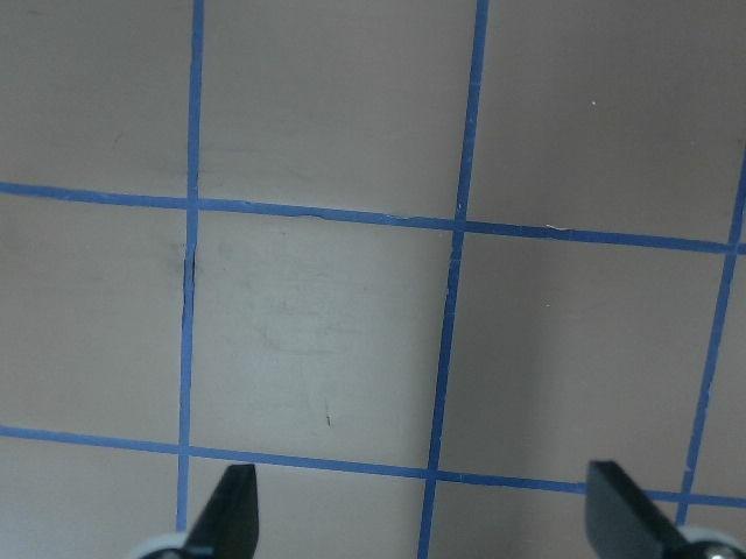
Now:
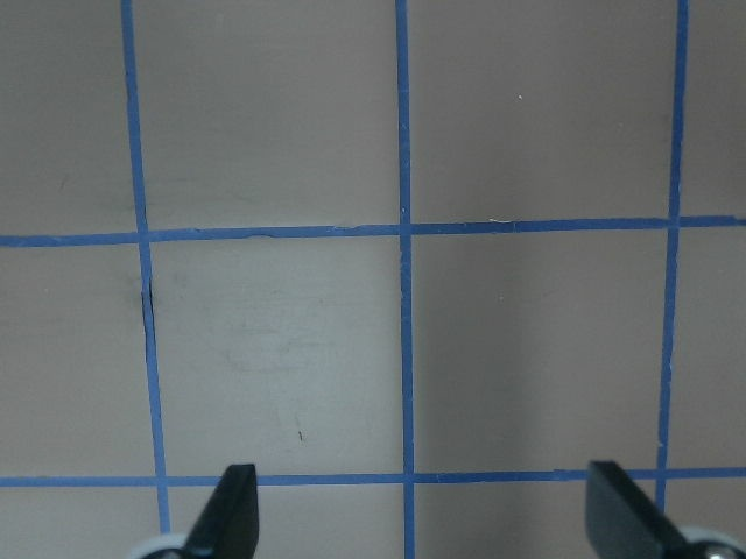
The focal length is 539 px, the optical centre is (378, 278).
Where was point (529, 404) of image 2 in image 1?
[562, 415]
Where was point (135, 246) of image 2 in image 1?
[183, 212]
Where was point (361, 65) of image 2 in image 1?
[435, 53]
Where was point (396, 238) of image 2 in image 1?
[449, 233]
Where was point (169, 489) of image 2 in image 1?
[191, 459]
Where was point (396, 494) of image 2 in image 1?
[417, 489]
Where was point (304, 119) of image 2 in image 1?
[370, 101]
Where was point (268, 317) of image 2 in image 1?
[310, 298]
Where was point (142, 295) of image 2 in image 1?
[185, 262]
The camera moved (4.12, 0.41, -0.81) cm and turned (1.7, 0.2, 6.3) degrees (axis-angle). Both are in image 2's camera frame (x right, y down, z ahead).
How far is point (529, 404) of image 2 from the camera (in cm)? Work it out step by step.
Same point in image 1: (562, 415)
Lens distortion: small
Without the rotation = (562, 415) rotated by (-1.7, -0.2, -6.3) degrees = (576, 411)
Parallax in x = 576 - 529 = 47 px
Pixels from centre = 576 - 378 = 198 px
Depth = (focal length · move right - pixels from centre · move ahead) / parallax = (539 · 4.12 - 198 · (-0.81)) / 47 = (2220.68 - (-160.38)) / 47 = 2381.06 / 47 = 50.7 cm
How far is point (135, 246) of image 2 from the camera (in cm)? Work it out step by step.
Same point in image 1: (183, 212)
Lens distortion: small
Without the rotation = (183, 212) rotated by (-1.7, -0.2, -6.3) degrees = (176, 250)
Parallax in x = 176 - 135 = 41 px
Pixels from centre = 176 - 378 = -202 px
Depth = (focal length · move right - pixels from centre · move ahead) / parallax = (539 · 4.12 - (-202) · (-0.81)) / 41 = (2220.68 - 163.62) / 41 = 2057.06 / 41 = 50.2 cm
